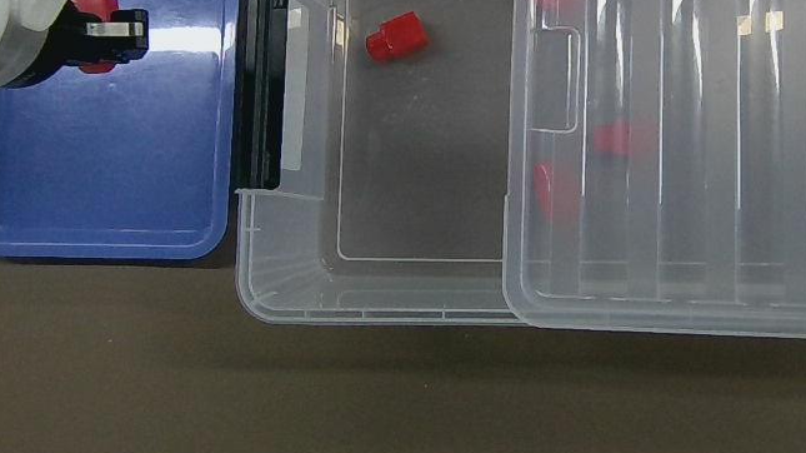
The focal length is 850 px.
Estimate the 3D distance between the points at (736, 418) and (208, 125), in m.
0.587
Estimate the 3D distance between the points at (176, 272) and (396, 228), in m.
0.218
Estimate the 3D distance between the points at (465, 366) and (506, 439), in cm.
7.9
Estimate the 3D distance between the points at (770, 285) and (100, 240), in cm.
61.7
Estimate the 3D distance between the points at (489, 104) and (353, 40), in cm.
15.1
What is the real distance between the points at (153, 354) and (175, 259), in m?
0.092
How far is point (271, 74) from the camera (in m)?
0.693
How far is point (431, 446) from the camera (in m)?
0.818
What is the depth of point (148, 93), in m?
0.850
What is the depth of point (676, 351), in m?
0.833
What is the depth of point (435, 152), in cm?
85.0
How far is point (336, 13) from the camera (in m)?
0.869
